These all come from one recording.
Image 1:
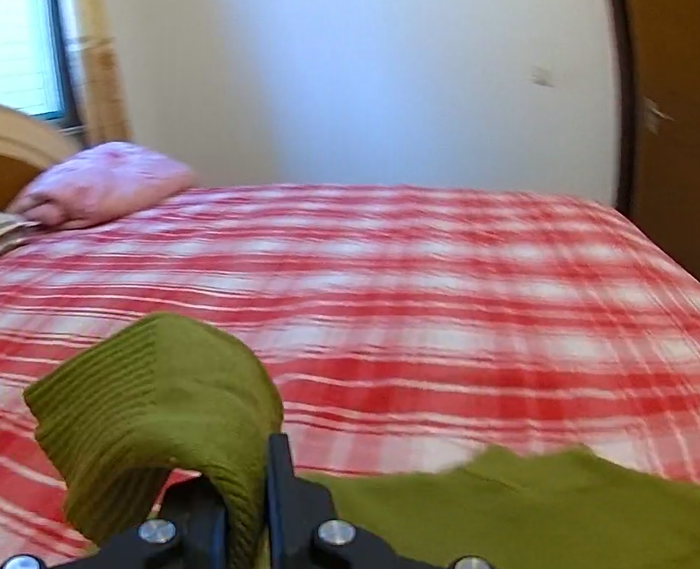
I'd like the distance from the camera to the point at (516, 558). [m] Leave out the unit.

0.212

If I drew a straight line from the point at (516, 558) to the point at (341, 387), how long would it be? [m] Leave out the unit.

0.214

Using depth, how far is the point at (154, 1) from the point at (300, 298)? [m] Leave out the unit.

2.170

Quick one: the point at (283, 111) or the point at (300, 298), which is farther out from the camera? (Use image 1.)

point at (283, 111)

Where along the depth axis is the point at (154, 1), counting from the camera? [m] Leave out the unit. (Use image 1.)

1.818

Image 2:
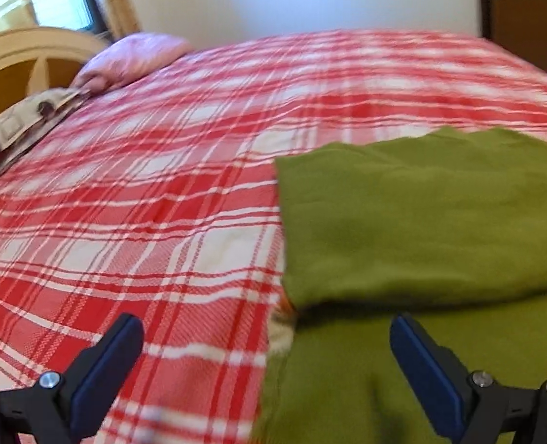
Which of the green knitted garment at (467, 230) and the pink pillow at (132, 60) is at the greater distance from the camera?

pink pillow

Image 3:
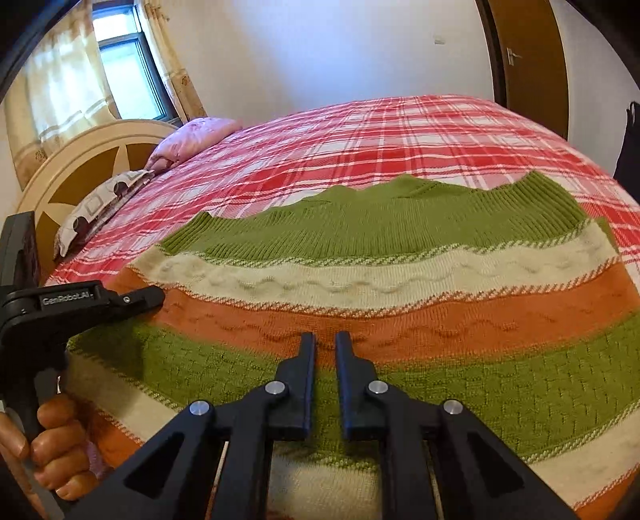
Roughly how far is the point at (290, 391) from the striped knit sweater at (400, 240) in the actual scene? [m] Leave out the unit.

0.110

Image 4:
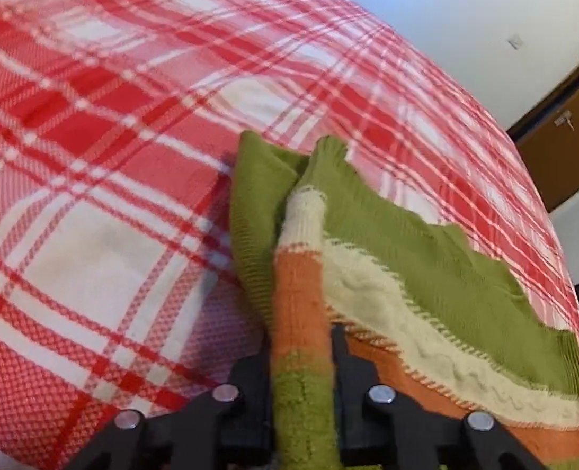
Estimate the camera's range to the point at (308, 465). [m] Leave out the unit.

0.063

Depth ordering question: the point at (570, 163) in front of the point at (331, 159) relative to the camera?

Nope

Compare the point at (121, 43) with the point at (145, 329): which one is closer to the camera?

point at (145, 329)

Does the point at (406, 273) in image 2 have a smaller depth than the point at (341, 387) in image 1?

Yep

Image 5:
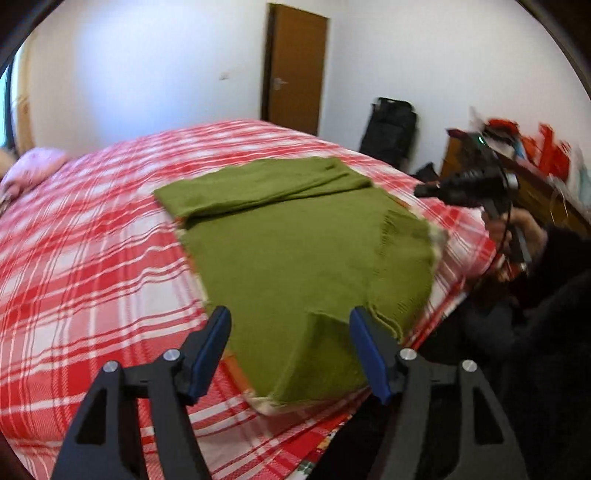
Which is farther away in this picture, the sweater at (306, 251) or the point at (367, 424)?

sweater at (306, 251)

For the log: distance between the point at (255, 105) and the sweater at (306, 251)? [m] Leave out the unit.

2.513

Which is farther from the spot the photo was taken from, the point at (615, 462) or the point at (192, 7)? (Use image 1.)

point at (192, 7)

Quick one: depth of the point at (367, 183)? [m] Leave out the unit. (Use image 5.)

0.444

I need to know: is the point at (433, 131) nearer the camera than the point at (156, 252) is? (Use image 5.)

Nope

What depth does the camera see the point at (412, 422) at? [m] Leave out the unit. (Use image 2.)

0.100

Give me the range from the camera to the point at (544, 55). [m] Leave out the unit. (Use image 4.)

1.366

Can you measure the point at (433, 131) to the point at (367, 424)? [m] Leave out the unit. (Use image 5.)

2.190

